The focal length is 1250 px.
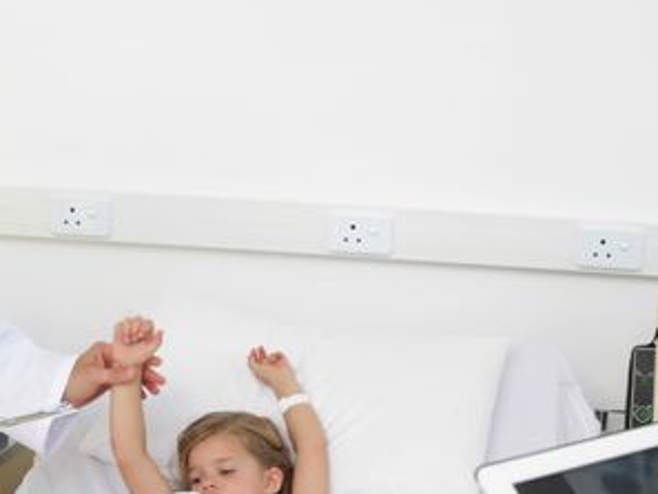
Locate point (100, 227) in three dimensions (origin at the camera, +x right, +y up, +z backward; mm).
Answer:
(-464, 40, -2553)

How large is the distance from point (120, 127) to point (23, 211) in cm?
26

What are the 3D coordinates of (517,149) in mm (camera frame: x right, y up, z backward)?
(373, 193, -2486)

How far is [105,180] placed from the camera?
2574mm

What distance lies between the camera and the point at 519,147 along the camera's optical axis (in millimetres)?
2484

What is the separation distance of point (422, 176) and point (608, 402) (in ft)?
1.93

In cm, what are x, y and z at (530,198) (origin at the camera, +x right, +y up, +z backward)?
(40, 10, -250)

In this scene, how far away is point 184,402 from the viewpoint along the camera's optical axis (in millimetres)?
2282

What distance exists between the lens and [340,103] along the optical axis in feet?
8.23

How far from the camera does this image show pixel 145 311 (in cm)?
260

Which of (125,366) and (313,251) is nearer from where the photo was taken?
(125,366)

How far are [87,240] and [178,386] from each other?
17.9 inches

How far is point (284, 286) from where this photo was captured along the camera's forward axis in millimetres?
2564

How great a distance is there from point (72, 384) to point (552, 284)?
1.02 meters

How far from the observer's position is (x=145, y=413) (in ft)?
7.43

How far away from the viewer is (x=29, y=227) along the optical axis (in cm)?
257

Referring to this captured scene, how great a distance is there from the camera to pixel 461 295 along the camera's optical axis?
253 cm

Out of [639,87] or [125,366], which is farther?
[639,87]

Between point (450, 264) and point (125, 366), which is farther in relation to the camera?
point (450, 264)

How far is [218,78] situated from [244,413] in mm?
705

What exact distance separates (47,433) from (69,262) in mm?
686
